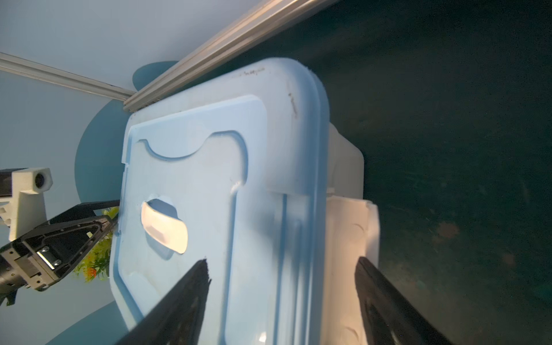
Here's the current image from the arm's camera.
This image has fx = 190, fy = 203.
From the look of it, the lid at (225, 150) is 12.7 cm from the camera.
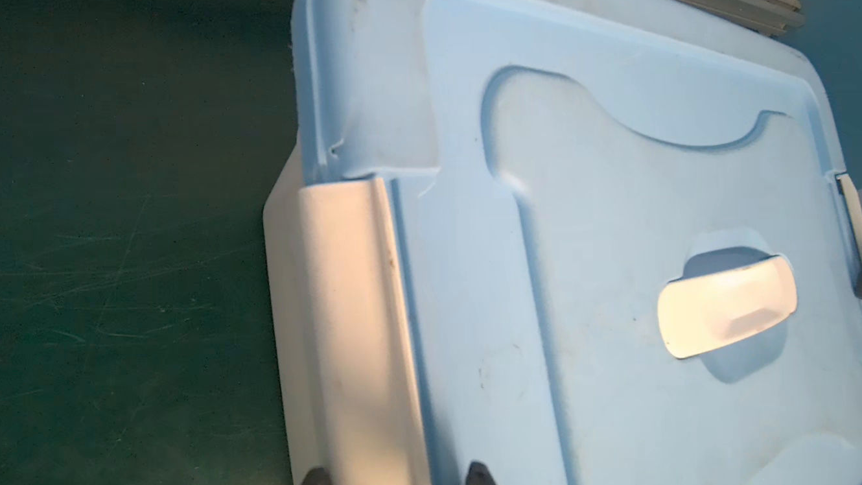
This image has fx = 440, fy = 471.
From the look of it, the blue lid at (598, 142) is 14.4 cm from the camera.
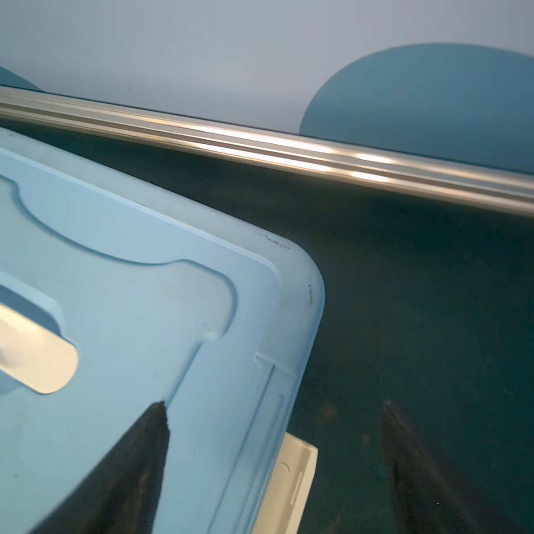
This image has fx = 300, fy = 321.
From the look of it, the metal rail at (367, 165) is 34.4 cm from the camera.
